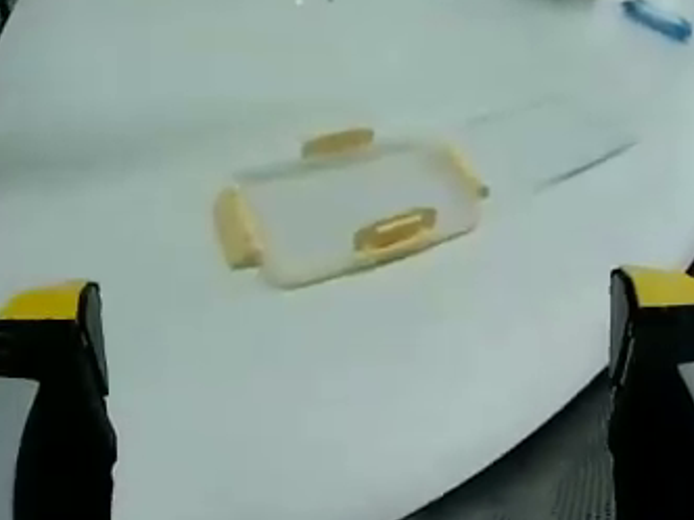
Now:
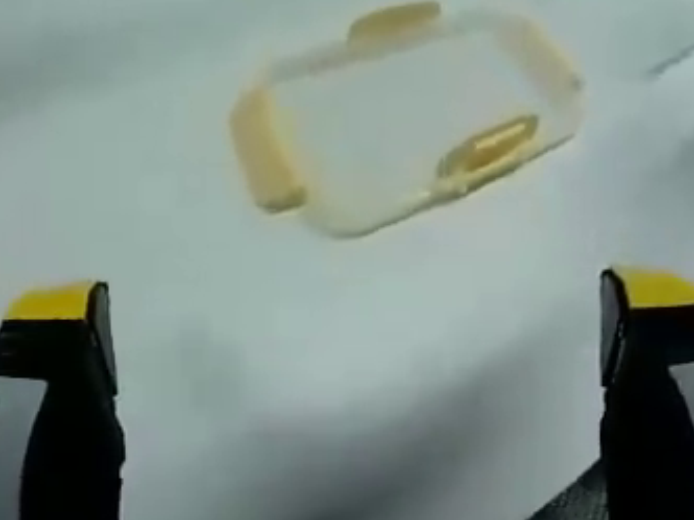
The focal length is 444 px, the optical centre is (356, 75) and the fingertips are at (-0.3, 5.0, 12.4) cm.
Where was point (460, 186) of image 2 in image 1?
[370, 259]
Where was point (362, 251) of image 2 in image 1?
[298, 298]
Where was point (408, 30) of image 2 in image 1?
[348, 151]
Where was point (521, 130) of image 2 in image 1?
[418, 220]
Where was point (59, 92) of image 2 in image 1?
[76, 175]
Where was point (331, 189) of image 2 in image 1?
[279, 255]
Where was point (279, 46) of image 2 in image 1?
[247, 157]
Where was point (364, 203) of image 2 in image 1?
[302, 265]
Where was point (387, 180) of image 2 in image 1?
[321, 250]
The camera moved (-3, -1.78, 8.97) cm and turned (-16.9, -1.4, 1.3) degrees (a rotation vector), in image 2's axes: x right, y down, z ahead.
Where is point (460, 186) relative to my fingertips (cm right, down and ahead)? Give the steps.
Match in image 1: (370, 259)
Lens distortion: small
With the camera's turn undone = (370, 259) rotated by (16.9, 1.4, -1.3) degrees = (382, 118)
Disparity in x = 382 - 460 = -78 px
Pixels from centre = 382 - 356 = 26 px
Depth = (focal length * move right - pixels from centre * move ahead) / disparity = (444 * (-3) - 26 * 8.97) / (-78) = (-1332 - 233.22) / (-78) = -1565.22 / (-78) = 20.1 cm
Right of the camera ≈ 4.9 cm
Down from the camera ≈ 5.2 cm
Offset = (right, down, depth) - fingertips = (4.9, 5.2, 20.1) - (-0.3, 5.0, 12.4) = (5.2, 0.2, 7.7) cm
If I closed now, would that point be between the fingertips? no
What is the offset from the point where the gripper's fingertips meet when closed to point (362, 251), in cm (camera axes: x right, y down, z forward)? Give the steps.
Match in image 1: (298, 298)
Lens distortion: too large to triangulate
Depth ≈ 18.6 cm
Right of the camera ≈ 0.3 cm
Down from the camera ≈ 7.8 cm
Offset = (right, down, depth) - fingertips = (0.3, 7.8, 18.6) - (-0.3, 5.0, 12.4) = (0.6, 2.8, 6.2) cm
If I closed now, would that point be between the fingertips? no
